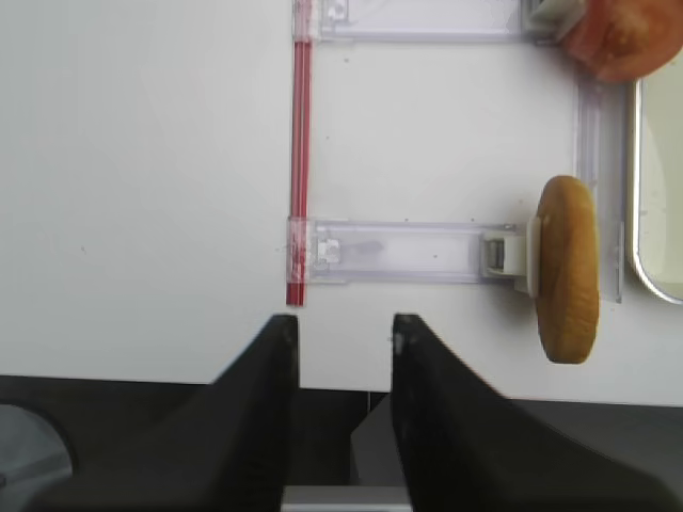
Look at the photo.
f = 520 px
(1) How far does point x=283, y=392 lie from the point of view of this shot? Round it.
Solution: 0.10 meters
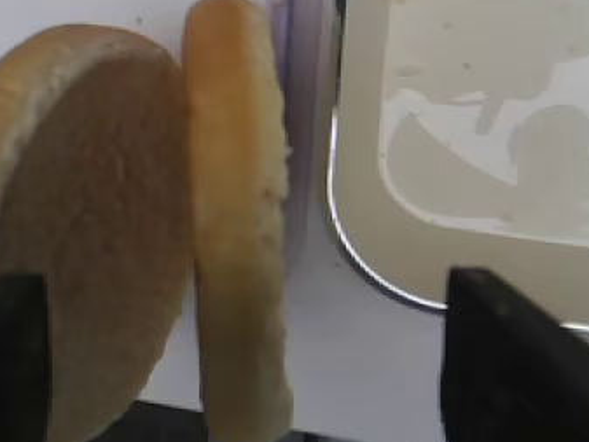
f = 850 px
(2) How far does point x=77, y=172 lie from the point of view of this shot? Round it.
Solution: 0.16 meters
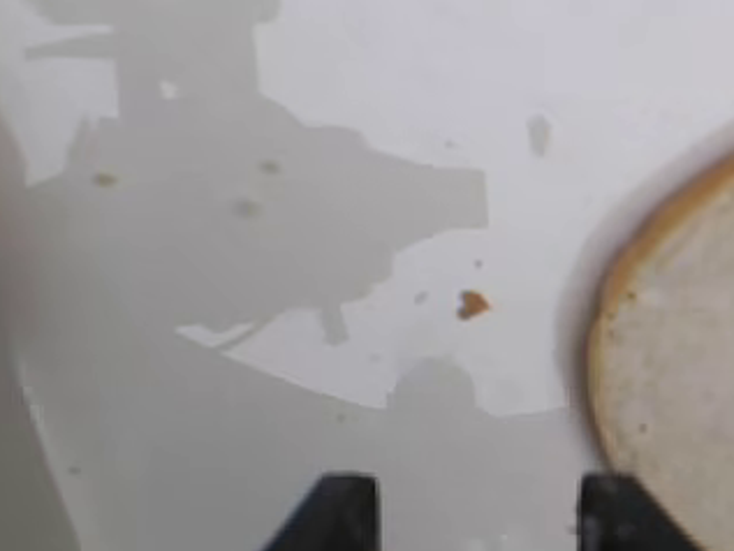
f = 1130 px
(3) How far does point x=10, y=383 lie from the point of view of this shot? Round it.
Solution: 0.19 meters
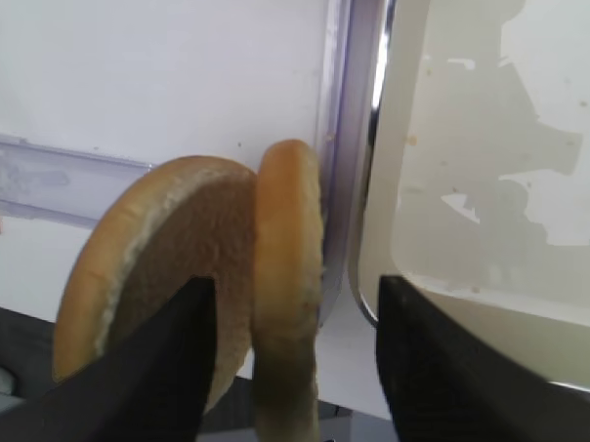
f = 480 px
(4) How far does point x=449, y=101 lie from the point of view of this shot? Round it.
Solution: 0.15 meters
